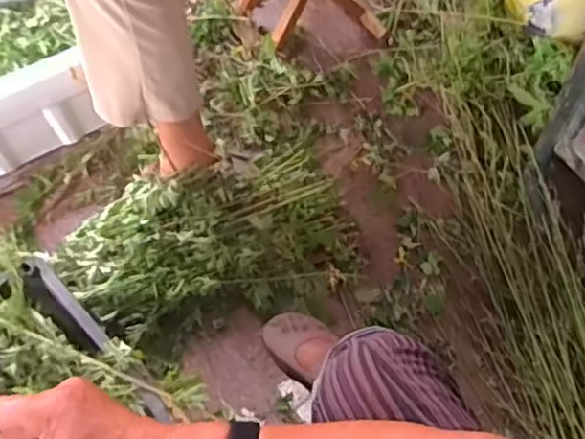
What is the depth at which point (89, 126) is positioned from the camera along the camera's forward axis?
3.913 ft

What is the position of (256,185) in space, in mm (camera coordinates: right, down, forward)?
(-59, -57, 1064)

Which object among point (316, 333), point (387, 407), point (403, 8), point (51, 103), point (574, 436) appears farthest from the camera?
point (403, 8)

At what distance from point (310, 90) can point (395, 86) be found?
16.8 cm

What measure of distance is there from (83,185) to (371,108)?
1.804ft

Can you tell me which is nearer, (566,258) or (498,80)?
(566,258)

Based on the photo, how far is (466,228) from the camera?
3.396ft

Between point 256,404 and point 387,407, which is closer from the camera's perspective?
point 387,407

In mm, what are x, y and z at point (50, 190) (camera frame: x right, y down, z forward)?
(-426, -51, 1163)

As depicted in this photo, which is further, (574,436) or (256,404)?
(256,404)

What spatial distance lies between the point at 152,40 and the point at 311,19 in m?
0.573

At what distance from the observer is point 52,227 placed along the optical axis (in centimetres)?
112.5

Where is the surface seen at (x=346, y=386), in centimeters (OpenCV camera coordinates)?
(4.2, 13.1, 48.5)

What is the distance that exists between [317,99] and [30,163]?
1.752 ft

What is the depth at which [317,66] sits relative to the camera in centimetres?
125.8

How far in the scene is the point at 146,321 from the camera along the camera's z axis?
0.980m

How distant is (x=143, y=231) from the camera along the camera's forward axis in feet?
3.274

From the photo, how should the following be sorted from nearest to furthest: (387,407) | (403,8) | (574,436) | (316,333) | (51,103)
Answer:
(387,407) → (574,436) → (316,333) → (51,103) → (403,8)

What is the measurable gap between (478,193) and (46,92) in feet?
2.429

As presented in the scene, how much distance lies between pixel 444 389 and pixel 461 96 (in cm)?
79.3

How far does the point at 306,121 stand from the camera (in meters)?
1.185

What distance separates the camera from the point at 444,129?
45.43 inches

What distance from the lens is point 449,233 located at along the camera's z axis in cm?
104.5
